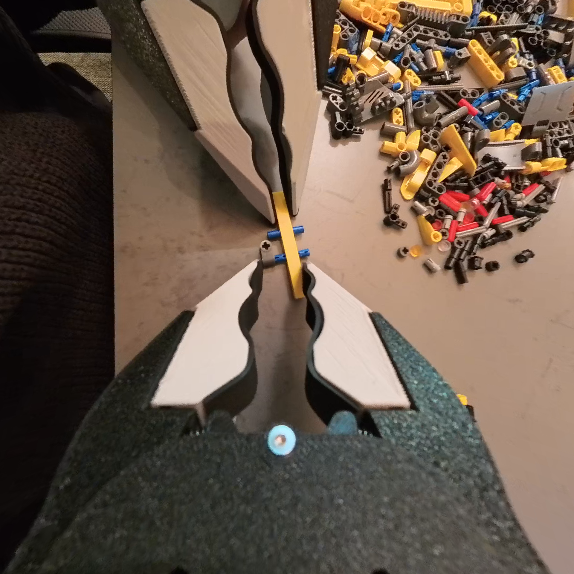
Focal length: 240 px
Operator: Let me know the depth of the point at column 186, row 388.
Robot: It's roughly 2.6 inches from the lens.
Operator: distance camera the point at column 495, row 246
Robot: About 6.9 inches from the camera.
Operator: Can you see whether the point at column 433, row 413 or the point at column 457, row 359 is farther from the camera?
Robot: The point at column 457, row 359, by depth.
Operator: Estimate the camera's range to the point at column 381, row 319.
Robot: The point at column 381, row 319 sits about 3.6 inches away.
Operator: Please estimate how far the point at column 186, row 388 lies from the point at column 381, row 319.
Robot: About 2.8 inches, straight-line.
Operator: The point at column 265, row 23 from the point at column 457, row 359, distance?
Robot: Around 8.2 inches, point to point.
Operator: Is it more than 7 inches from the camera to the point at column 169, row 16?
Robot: no
